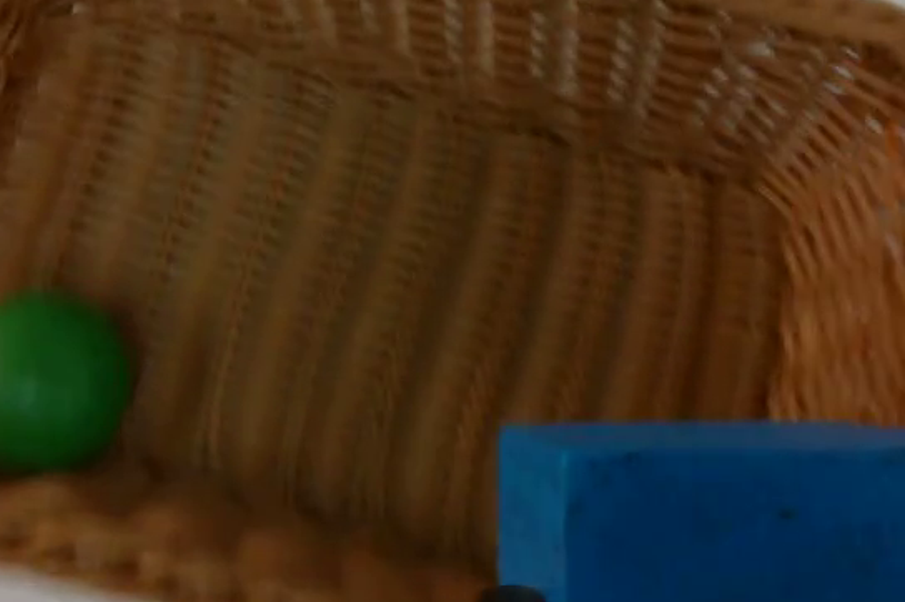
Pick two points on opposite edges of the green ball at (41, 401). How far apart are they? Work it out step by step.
Real span ~ 4.3 cm
Opposite edges: (41, 291), (41, 473)
Span in the image = 473 - 291 = 182 px
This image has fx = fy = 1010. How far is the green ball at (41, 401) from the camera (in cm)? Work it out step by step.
Distance from the camera = focal length * real span / span in the image = 1010 * 4.3 / 182 = 23.9 cm
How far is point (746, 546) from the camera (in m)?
0.100
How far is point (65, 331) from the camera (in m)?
0.238
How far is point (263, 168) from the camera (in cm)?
28.7
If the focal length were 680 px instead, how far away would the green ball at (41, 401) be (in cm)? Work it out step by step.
Distance from the camera = focal length * real span / span in the image = 680 * 4.3 / 182 = 16.1 cm
